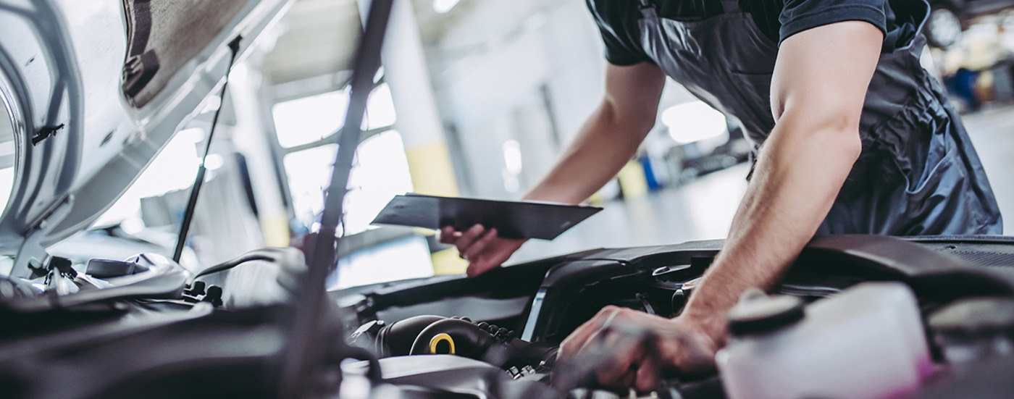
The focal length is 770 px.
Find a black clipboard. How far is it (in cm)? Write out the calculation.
Position in the image: (484, 216)
Edge pixels: (380, 211), (597, 211)
Apparent size = 597 - 380 = 217 px
Real size ≈ 29.0 cm
Distance = focal length × real size / apparent size = 770 × 29.0 / 217 = 102.9 cm
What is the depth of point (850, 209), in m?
1.04
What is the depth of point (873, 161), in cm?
100.4
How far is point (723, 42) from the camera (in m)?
1.02
